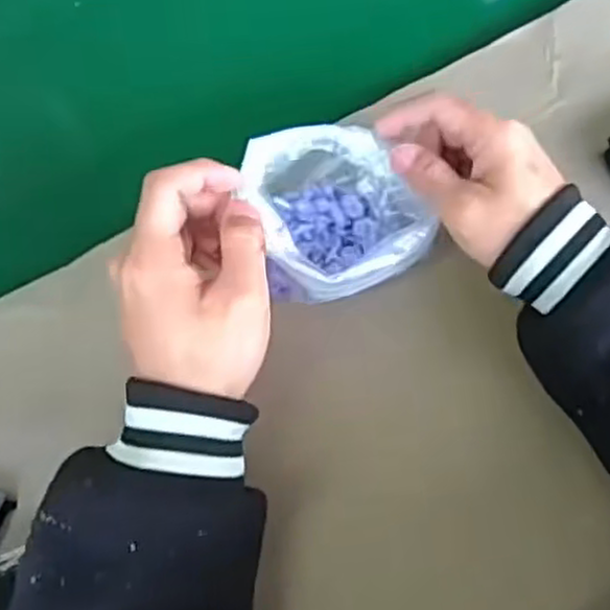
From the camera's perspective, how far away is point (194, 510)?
37.9cm

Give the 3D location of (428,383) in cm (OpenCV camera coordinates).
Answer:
(7.2, 4.4, 44.3)

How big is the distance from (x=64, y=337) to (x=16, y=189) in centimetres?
24.2

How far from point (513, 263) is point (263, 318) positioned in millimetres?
130

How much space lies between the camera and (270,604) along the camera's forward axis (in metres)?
0.435

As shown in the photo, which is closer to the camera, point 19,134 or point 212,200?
point 212,200

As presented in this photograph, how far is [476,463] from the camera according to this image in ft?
1.425

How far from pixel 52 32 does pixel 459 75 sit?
37.9cm

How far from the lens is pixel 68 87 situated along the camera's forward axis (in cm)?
69.3

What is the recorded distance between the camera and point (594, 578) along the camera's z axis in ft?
1.329

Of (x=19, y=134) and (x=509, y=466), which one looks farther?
(x=19, y=134)

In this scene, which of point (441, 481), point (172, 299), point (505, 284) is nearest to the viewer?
point (172, 299)

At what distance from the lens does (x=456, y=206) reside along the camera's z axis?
38.9 centimetres

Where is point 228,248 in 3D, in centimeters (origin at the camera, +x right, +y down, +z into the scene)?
(-3.6, -2.8, 37.3)

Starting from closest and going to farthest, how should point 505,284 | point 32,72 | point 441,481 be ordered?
point 505,284, point 441,481, point 32,72

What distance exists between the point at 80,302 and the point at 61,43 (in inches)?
11.62

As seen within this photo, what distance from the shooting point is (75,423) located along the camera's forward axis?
49.2cm

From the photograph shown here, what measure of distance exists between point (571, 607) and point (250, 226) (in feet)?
0.854

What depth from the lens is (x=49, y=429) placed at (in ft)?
1.580

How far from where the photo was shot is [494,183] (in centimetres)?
38.2

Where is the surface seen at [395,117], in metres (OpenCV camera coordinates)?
(0.051, -0.107, 0.423)

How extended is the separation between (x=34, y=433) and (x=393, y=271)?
23.2 centimetres

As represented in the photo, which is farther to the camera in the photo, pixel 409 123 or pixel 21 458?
pixel 21 458
